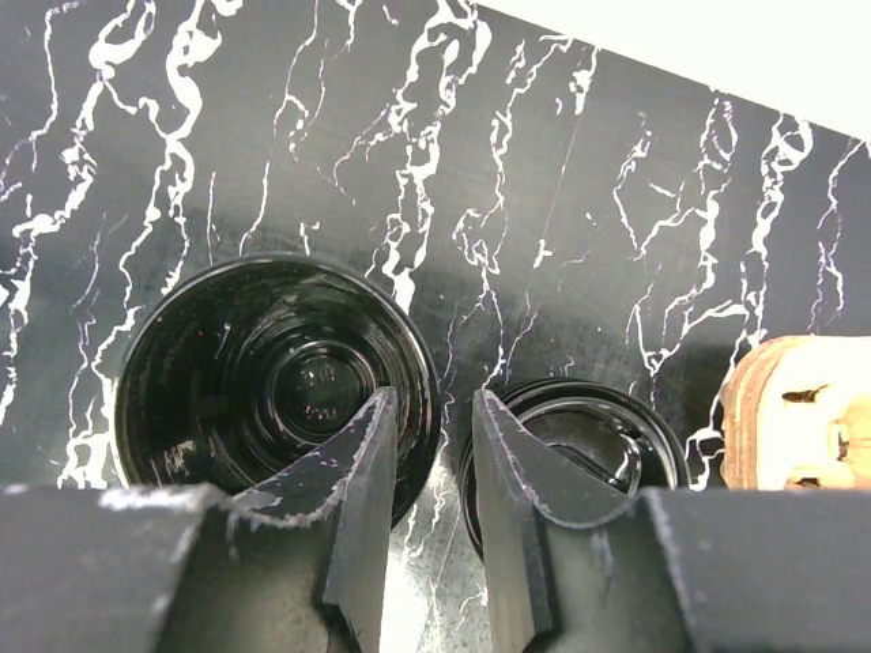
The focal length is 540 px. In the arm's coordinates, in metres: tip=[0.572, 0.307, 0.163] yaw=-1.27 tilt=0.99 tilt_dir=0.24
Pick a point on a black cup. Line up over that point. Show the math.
Black cup: at (259, 359)
Where the gripper would land: (431, 401)
Error right in the image ≈ -0.068 m
Error up in the image ≈ 0.017 m
Image right, in the arm's axes = (cos(yaw), sin(yaw)) = (cos(-1.27), sin(-1.27)) = (0.296, -0.955)
Image up, in the arm's axes = (-sin(yaw), cos(yaw)) = (0.955, 0.296)
Move = error right × image right + error up × image up = -0.068 × (0.296, -0.955) + 0.017 × (0.955, 0.296) = (-0.004, 0.070) m
New position = tip + move = (0.572, 0.307) + (-0.004, 0.070) = (0.568, 0.377) m
Length of the move = √((-0.004)² + 0.070²) = 0.070 m
Lined up to begin with (within 0.02 m)? 0.070 ≥ 0.02, so no
